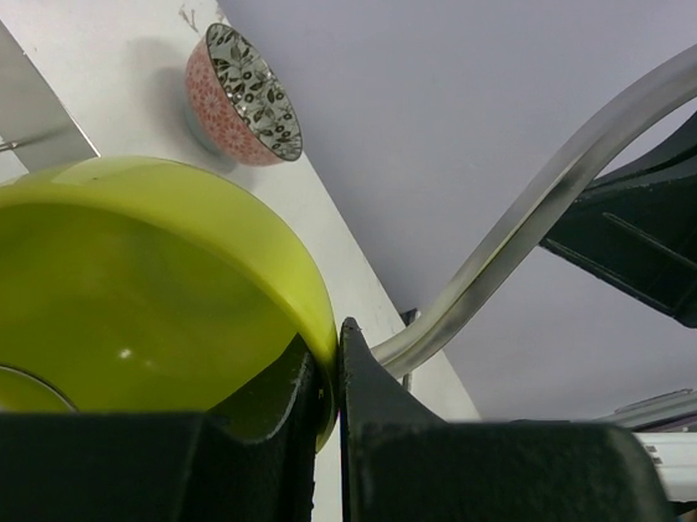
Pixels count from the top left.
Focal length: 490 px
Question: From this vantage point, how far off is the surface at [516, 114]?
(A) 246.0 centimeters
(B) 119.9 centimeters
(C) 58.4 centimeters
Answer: C

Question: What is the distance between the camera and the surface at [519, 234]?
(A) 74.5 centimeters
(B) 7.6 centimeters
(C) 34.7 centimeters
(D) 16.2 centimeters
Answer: D

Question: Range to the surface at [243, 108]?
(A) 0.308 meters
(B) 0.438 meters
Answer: B

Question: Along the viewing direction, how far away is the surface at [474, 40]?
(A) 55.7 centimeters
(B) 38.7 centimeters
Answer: A

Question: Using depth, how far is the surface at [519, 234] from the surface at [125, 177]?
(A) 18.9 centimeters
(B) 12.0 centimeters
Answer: B

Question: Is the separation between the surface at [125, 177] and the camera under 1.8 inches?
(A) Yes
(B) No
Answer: B

